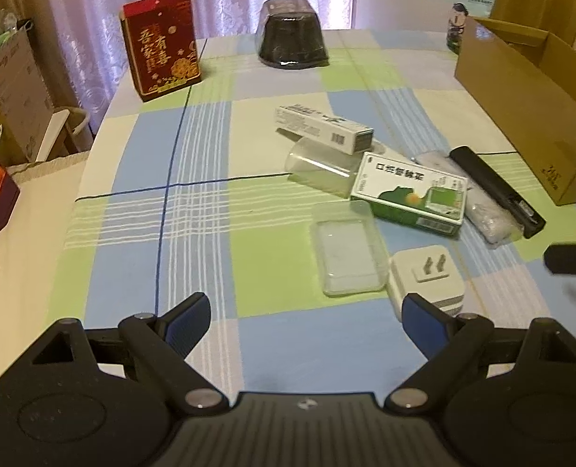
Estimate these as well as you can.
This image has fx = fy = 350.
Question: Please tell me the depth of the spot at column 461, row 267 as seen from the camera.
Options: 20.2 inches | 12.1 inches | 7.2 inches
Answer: 12.1 inches

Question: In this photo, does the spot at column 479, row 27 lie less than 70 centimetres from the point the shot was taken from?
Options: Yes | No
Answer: Yes

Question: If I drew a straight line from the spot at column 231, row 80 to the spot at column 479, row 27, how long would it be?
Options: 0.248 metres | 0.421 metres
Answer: 0.421 metres

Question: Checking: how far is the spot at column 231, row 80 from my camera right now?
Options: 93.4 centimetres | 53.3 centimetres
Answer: 53.3 centimetres

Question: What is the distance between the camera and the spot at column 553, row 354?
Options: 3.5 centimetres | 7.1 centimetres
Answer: 7.1 centimetres

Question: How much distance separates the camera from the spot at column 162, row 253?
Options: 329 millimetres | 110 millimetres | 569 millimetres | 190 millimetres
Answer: 329 millimetres

